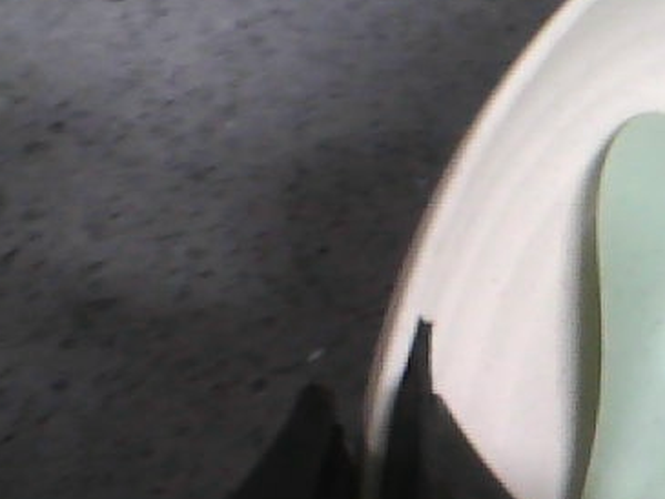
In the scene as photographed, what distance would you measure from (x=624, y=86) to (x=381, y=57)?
66 millimetres

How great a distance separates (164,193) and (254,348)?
38 millimetres

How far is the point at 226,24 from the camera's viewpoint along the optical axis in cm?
20.4

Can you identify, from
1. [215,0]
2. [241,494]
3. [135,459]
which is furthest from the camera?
[215,0]

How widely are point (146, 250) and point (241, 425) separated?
0.139 feet

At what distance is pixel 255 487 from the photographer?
93 millimetres

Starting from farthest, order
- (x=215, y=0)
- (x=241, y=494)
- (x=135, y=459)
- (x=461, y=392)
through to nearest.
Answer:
(x=215, y=0) → (x=135, y=459) → (x=461, y=392) → (x=241, y=494)

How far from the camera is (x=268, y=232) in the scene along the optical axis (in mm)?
201

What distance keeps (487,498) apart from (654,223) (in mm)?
109

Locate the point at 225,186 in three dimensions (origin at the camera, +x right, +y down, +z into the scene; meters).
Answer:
(-0.024, -0.014, 0.199)

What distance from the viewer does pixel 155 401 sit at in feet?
0.61

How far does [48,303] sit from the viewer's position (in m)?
0.18

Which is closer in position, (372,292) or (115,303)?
(115,303)

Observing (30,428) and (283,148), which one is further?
(283,148)

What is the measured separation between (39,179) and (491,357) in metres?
0.10

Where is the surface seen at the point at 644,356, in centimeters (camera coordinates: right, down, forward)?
(6.4, 2.2, 18.1)

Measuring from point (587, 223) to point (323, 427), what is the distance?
9.0cm

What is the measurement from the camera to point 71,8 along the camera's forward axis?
0.19m

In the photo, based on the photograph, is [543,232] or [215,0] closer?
[543,232]

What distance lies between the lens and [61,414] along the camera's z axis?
0.587ft

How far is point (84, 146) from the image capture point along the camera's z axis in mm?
188

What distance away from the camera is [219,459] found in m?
0.19

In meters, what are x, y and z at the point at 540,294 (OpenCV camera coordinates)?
(0.040, 0.009, 0.171)
